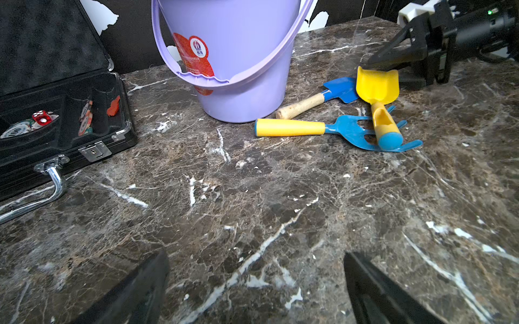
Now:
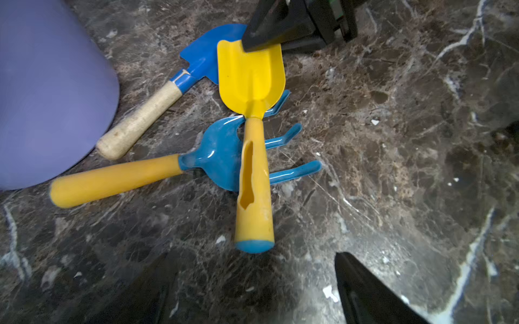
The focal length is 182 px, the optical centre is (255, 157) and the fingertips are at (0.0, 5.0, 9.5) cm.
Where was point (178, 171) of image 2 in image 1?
[322, 132]
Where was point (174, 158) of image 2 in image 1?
[323, 124]
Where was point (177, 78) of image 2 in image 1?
[324, 93]
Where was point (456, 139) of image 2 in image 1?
out of view
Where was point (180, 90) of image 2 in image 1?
[324, 99]
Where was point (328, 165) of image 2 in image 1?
[426, 158]
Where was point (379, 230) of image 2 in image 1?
[473, 203]
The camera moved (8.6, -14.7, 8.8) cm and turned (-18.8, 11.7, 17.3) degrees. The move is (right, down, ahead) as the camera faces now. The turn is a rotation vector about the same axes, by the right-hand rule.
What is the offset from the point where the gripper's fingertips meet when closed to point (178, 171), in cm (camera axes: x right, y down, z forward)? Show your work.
Match in image 1: (322, 132)
Lens distortion: small
Without the rotation = (322, 132) rotated by (18.8, -11.7, -17.3) degrees = (268, 54)
Parallax in y = 54 - 171 = -117 px
Pixels from centre = 54 - 157 = -103 px
Depth = (focal length * move down - pixels from centre * move ahead) / parallax = (182 * (-14.7) - (-103) * 8.8) / (-117) = (-2675.4 - (-906.4)) / (-117) = -1769 / (-117) = 15.1 cm
Right of the camera = (x - centre x) * depth / focal length = (178 - 255) * 15.1 / 182 = -6.4 cm
Down from the camera = (y - centre y) * depth / focal length = (171 - 157) * 15.1 / 182 = 1.2 cm
Offset = (right, down, depth) - fingertips = (-6.4, 1.2, 15.1) - (0.0, 5.0, 9.5) = (-6.4, -3.8, 5.6) cm
Would the fingertips close on that exact spot? no
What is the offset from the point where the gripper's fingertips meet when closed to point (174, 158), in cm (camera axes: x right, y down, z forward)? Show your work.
Match in image 1: (323, 124)
Lens distortion: small
Without the rotation = (323, 124) rotated by (18.8, -11.7, -17.3) degrees = (266, 44)
Parallax in y = 44 - 158 = -114 px
Pixels from centre = 44 - 157 = -113 px
Depth = (focal length * move down - pixels from centre * move ahead) / parallax = (182 * (-14.7) - (-113) * 8.8) / (-114) = (-2675.4 - (-994.4)) / (-114) = -1681 / (-114) = 14.7 cm
Right of the camera = (x - centre x) * depth / focal length = (174 - 255) * 14.7 / 182 = -6.5 cm
Down from the camera = (y - centre y) * depth / focal length = (158 - 157) * 14.7 / 182 = 0.1 cm
Offset = (right, down, depth) - fingertips = (-6.5, 0.1, 14.7) - (0.0, 5.0, 9.5) = (-6.5, -4.9, 5.2) cm
Would the fingertips close on that exact spot? no
